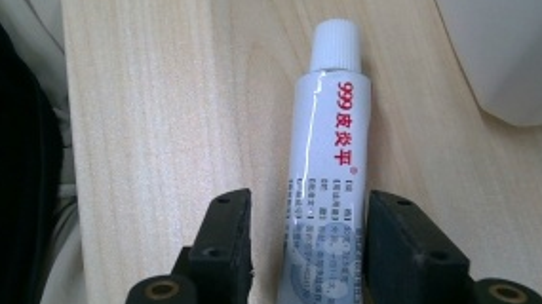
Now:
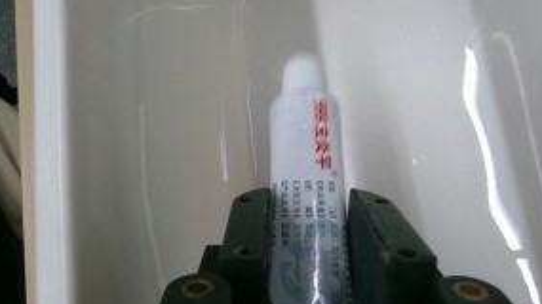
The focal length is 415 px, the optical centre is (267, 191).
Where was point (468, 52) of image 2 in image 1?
out of view
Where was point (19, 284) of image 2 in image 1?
[37, 125]
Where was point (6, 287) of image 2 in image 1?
[20, 126]
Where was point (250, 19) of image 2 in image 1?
out of view
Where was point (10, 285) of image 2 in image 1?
[24, 125]
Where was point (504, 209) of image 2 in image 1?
out of view
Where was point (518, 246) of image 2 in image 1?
out of view
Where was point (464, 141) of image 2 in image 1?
out of view
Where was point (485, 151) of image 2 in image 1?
out of view
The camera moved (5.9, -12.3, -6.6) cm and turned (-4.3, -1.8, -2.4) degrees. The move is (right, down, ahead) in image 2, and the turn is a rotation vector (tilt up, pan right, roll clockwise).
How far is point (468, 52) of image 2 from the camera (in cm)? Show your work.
In image 1: out of view, so can't triangulate
Depth by eye: about 19.1 cm
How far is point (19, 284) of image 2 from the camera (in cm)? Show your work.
In image 1: (37, 125)
Lens distortion: small
Corrected for the turn = (37, 125) rotated by (4.3, 1.8, 2.4) degrees = (54, 85)
Shift in y = 85 - 284 = -199 px
Pixels from centre = 85 - 191 = -106 px
Depth = (focal length * move down - pixels from centre * move ahead) / shift = (415 * (-12.3) - (-106) * (-6.6)) / (-199) = (-5104.5 - 699.6) / (-199) = -5804.1 / (-199) = 29.2 cm
